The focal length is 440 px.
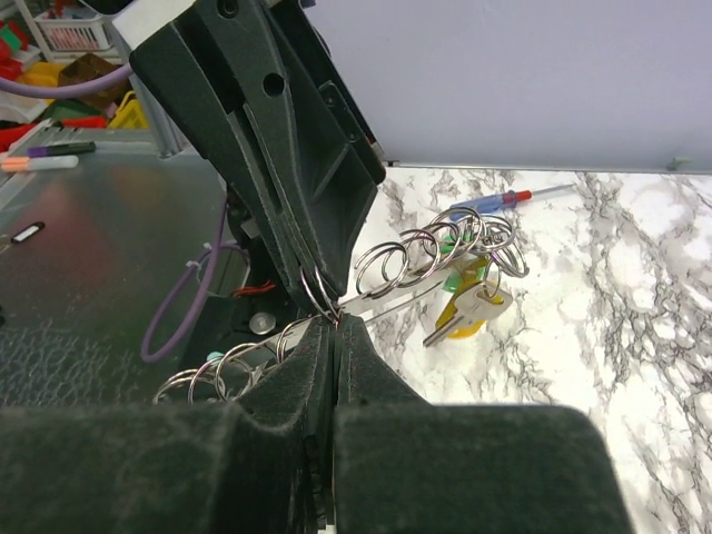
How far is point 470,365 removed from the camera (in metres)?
0.448

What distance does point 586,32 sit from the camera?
0.578m

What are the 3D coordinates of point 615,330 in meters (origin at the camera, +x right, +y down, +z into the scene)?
(0.277, 0.066, 0.467)

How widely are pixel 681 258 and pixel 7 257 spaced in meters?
0.879

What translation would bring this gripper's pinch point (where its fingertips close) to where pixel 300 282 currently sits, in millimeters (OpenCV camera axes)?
(-13, -16, -6)

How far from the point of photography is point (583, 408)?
41.0cm

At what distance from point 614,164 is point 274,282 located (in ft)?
1.933

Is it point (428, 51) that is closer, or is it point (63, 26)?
point (428, 51)

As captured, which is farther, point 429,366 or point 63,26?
point 63,26

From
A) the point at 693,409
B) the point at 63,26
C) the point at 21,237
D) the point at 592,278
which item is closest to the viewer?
the point at 693,409

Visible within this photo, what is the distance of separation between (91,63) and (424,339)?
2.260 meters

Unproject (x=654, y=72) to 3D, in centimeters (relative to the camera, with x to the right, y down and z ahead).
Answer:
(41.6, -27.8, 60.7)

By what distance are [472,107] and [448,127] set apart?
47 mm

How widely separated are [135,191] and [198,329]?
1.024 feet

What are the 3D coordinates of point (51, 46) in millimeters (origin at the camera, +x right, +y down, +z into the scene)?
(-1467, -1068, 2055)

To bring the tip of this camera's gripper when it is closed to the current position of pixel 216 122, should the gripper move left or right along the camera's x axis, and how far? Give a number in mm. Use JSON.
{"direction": "left", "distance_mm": 47}

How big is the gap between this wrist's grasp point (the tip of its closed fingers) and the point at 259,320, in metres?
0.360

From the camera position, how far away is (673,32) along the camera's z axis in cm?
57.0

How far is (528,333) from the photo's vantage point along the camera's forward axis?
471mm

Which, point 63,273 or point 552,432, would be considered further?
point 63,273

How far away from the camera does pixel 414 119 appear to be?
0.691m

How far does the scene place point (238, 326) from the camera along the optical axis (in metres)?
0.490

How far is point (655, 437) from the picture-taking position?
0.389 metres

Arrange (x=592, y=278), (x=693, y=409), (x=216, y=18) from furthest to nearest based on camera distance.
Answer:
(x=592, y=278) > (x=693, y=409) > (x=216, y=18)

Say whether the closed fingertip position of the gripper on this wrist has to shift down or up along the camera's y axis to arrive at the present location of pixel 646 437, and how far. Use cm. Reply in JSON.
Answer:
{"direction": "down", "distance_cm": 13.2}

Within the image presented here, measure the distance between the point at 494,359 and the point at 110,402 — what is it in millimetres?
392

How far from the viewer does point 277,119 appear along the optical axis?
0.154m
